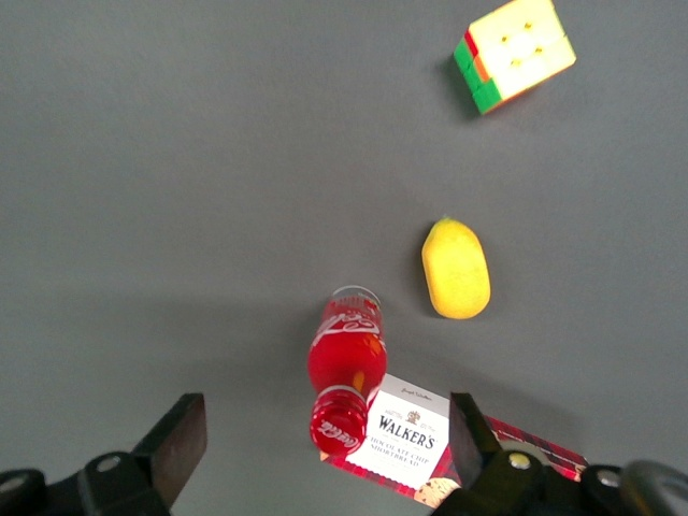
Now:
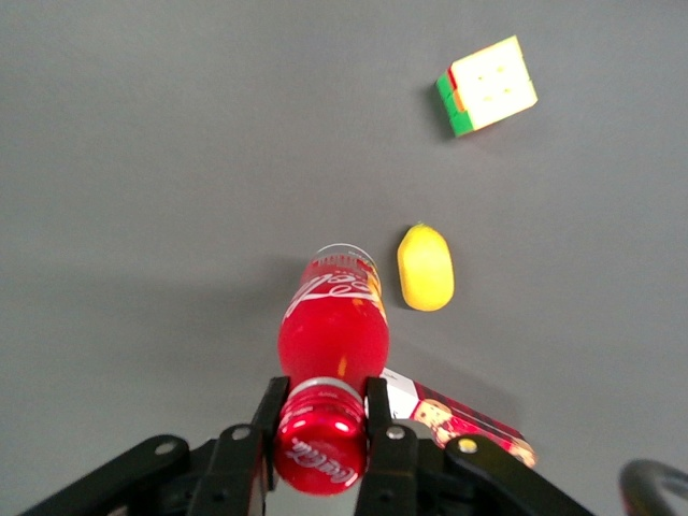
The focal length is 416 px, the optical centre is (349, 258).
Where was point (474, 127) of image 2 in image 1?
[502, 98]
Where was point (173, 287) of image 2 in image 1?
[177, 306]
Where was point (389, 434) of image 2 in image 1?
on the gripper
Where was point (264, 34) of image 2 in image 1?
[256, 20]
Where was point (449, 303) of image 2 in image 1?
[486, 309]
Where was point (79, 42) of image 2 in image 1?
[62, 49]
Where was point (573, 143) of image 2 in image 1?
[624, 110]
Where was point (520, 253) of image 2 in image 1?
[568, 245]
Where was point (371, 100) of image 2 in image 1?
[379, 82]
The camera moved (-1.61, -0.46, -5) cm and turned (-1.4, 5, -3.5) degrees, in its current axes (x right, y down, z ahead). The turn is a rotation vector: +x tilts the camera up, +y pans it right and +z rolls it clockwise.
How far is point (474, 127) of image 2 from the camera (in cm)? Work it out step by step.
Same point in image 1: (502, 98)
Lens distortion: small
Without the rotation = (502, 98) rotated by (1.4, -5, 3.5) degrees = (473, 99)
Parallax in y = 99 - 127 = -28 px
Pixels from centre = 99 - 258 = -159 px
Depth = (focal length * move down - pixels from centre * move ahead) / parallax = (416 * (-0.46) - (-159) * (-5)) / (-28) = (-191.36 - 795) / (-28) = -986.36 / (-28) = 35.2 cm
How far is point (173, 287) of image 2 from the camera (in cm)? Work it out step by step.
Same point in image 1: (177, 306)
Lens distortion: small
Without the rotation = (177, 306) rotated by (1.4, -5, 3.5) degrees = (131, 285)
Parallax in x = 131 - 173 = -42 px
Pixels from centre = 131 - 349 = -218 px
Depth = (focal length * move right - pixels from centre * move ahead) / parallax = (416 * (-1.61) - (-218) * (-5)) / (-42) = (-669.76 - 1090) / (-42) = -1759.76 / (-42) = 41.9 cm
